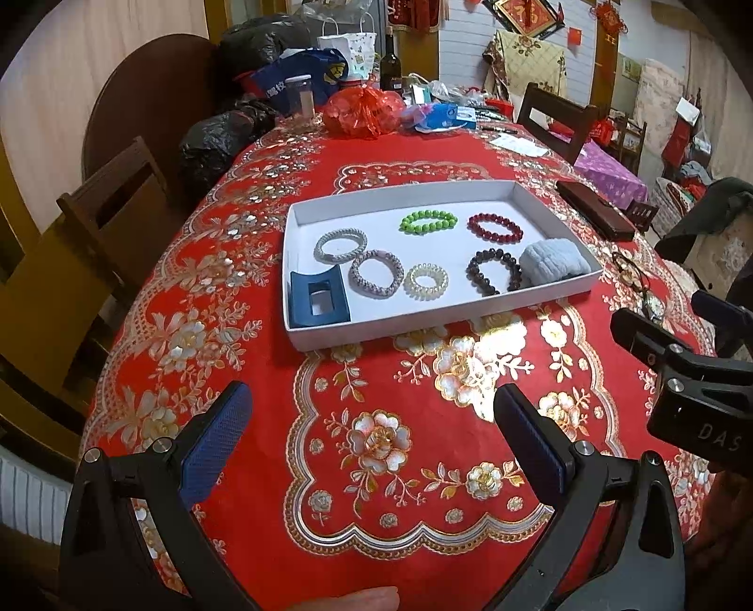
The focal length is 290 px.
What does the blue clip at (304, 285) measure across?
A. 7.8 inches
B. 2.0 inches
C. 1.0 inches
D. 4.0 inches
B

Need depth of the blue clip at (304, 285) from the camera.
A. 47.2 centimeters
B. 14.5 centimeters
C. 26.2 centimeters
C

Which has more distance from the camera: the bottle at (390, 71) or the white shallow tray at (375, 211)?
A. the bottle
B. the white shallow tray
A

